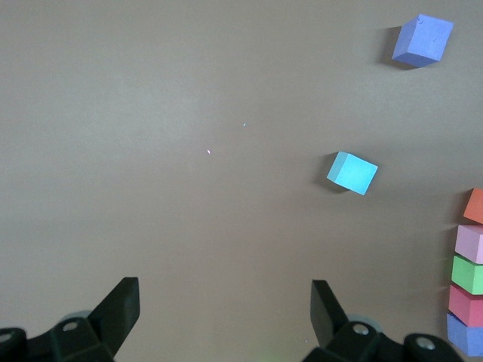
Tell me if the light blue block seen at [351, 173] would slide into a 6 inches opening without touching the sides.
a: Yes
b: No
a
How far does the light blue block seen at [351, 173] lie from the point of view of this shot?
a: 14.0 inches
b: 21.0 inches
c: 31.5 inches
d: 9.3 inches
b
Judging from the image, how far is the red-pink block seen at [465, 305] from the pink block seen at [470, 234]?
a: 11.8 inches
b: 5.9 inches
b
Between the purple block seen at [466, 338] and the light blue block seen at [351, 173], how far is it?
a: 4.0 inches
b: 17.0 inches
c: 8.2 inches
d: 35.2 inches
b
